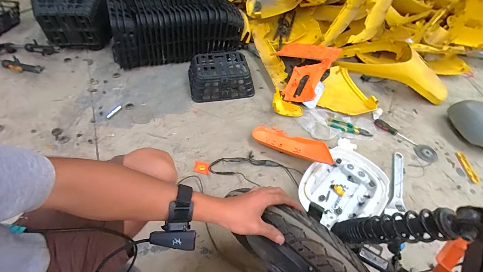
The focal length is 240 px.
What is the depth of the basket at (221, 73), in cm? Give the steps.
Edges: (188, 76), (251, 76)
Physical size: about 31.6 cm
Size in the image = 251 - 188 = 63 px
Distance from the camera = focal length * physical size / size in the image = 240 * 31.6 / 63 = 120.4 cm
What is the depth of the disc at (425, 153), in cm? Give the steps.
Edges: (415, 146), (437, 160)
Physical size: about 11.6 cm
Size in the image = sqrt((437 - 415)^2 + (160 - 146)^2) = 26 px
Distance from the camera = focal length * physical size / size in the image = 240 * 11.6 / 26 = 107.1 cm
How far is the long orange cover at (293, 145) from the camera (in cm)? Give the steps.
Edges: (252, 131), (331, 156)
Physical size: about 34.8 cm
Size in the image = sqrt((331 - 252)^2 + (156 - 131)^2) = 83 px
Distance from the camera = focal length * physical size / size in the image = 240 * 34.8 / 83 = 100.6 cm
